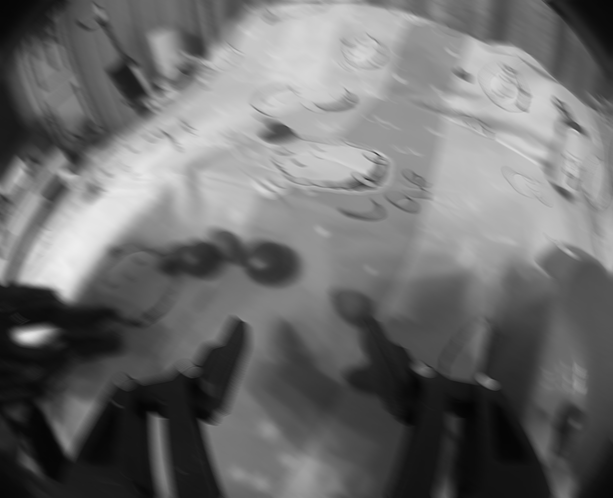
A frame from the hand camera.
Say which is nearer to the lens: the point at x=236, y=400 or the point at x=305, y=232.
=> The point at x=236, y=400.
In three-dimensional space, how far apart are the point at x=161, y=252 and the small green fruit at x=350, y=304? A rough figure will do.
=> Roughly 16 centimetres.
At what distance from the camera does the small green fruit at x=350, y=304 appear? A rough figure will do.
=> Roughly 14 centimetres.
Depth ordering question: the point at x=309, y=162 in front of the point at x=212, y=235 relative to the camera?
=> No.
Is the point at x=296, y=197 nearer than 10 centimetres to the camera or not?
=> No.
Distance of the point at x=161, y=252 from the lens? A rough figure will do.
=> Roughly 18 centimetres.
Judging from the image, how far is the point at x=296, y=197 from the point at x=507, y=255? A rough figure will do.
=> Roughly 17 centimetres.
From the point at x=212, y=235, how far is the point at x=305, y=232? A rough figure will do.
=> Roughly 7 centimetres.
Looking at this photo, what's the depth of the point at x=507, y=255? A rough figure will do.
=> Roughly 13 centimetres.
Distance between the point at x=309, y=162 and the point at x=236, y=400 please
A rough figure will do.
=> Roughly 20 centimetres.
